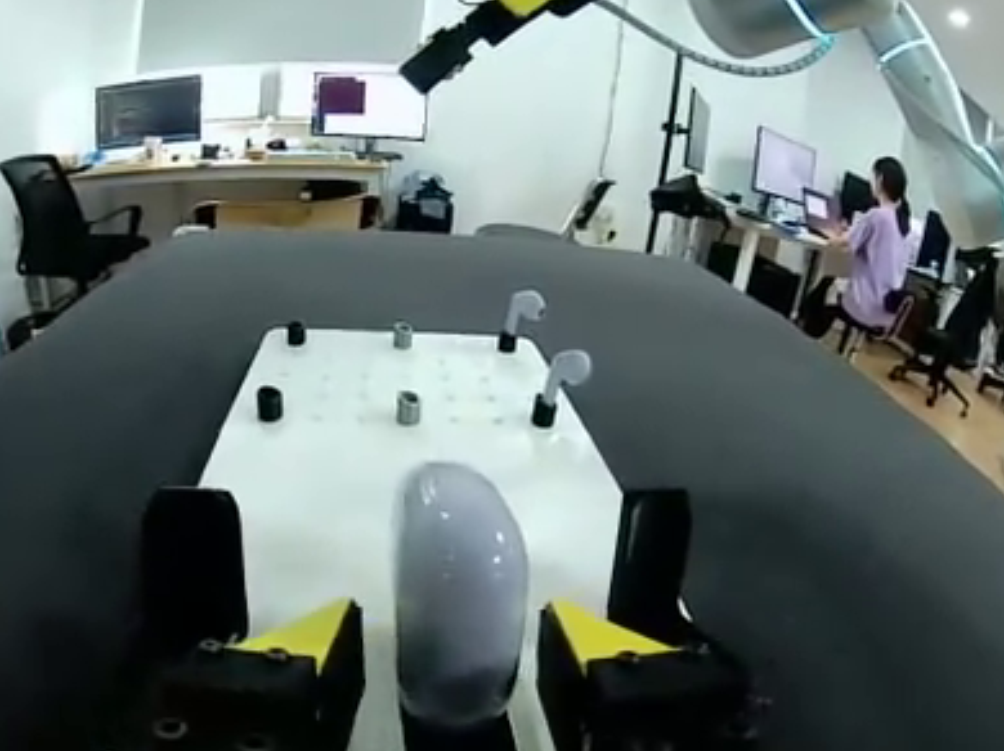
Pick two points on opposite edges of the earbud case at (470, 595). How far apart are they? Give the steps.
Actual span ~ 2.3 cm
Endpoints: (395, 595), (526, 595)
Span in pixels = 526 - 395 = 131 px
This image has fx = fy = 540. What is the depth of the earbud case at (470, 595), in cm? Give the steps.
Distance = focal length * actual span / span in pixels = 540 * 2.3 / 131 = 9.5 cm
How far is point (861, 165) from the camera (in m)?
2.540
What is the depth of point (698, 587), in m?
0.166
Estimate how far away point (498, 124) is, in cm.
252.6
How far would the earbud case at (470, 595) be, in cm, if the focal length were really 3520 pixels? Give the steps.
Distance = focal length * actual span / span in pixels = 3520 * 2.3 / 131 = 61.8 cm
